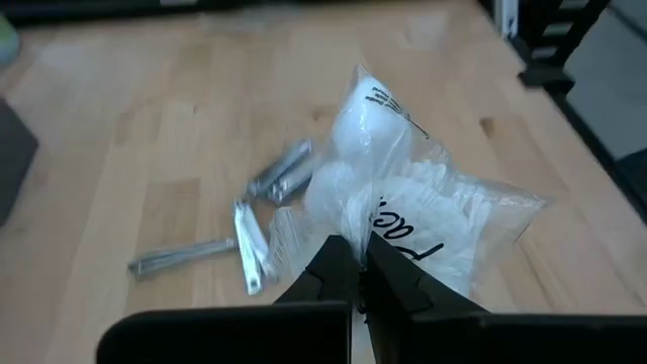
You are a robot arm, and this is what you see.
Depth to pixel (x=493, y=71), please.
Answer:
Looks like 37.9 centimeters.
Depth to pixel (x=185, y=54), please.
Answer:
Looks like 39.9 centimeters.
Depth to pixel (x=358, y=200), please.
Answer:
Looks like 11.5 centimeters.
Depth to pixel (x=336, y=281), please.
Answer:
Looks like 7.0 centimeters.
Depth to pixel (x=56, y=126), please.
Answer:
Looks like 33.5 centimeters.
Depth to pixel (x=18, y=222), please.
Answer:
Looks like 27.4 centimeters.
